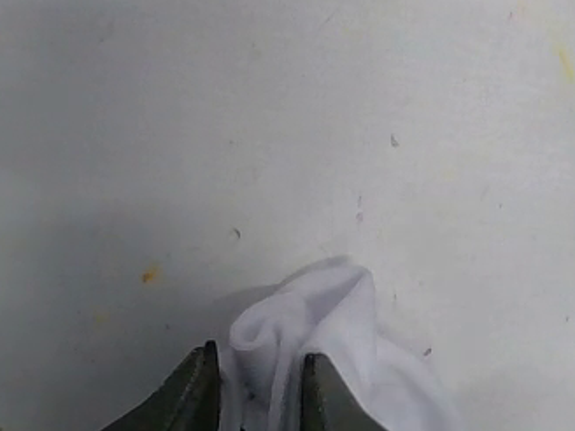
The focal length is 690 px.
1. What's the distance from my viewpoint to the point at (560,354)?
Roughly 250 mm.
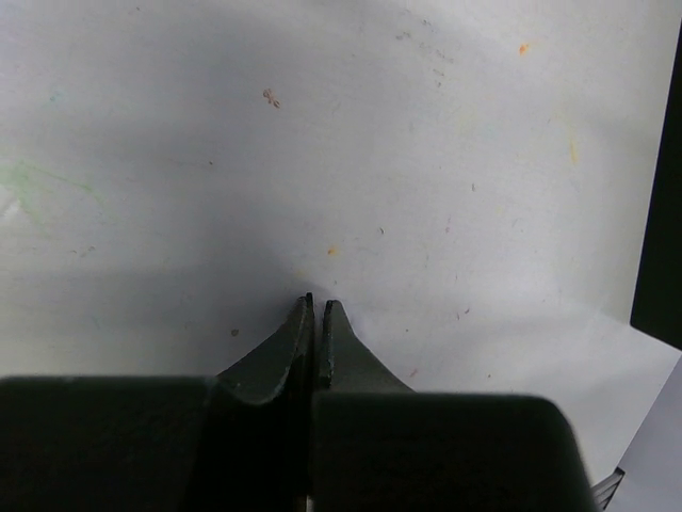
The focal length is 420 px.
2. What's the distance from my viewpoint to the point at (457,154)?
Roughly 163 mm.
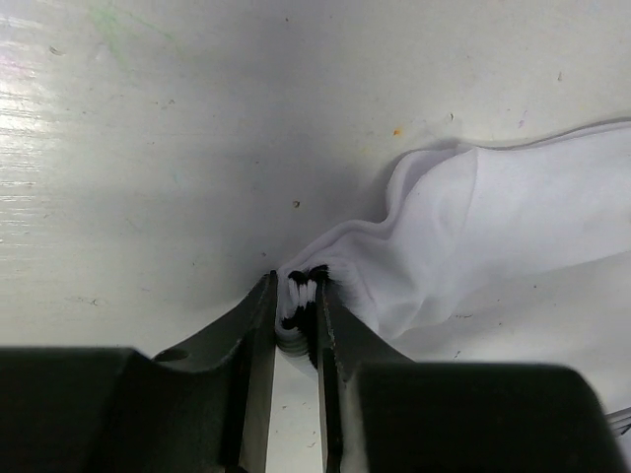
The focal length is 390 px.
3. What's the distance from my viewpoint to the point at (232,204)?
Roughly 127 mm.
